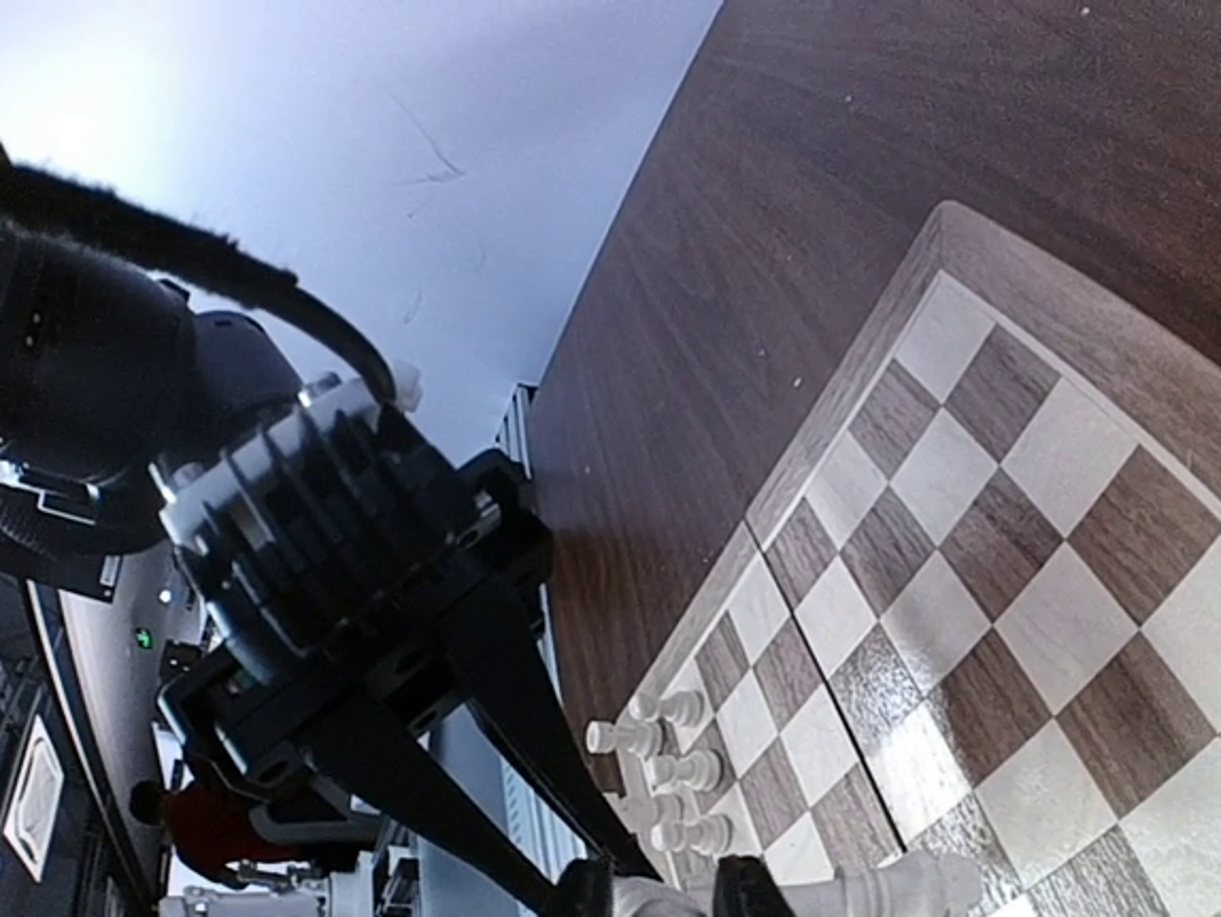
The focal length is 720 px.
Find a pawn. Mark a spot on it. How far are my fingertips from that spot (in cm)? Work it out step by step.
Where the fingertips would meet: at (663, 891), depth ≈ 9.2 cm
Pawn: at (628, 735), depth ≈ 30.4 cm
Forward = object depth - fingertip depth = 30.4 - 9.2 = 21.2 cm
Right of the fingertips ≈ -1.2 cm
Down from the fingertips ≈ 4.6 cm
Straight-line distance = √(forward² + right² + down²) = √(21.2² + (-1.2)² + 4.6²) = 21.7 cm
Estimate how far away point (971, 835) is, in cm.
15.8
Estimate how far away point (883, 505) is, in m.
0.215
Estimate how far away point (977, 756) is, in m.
0.163
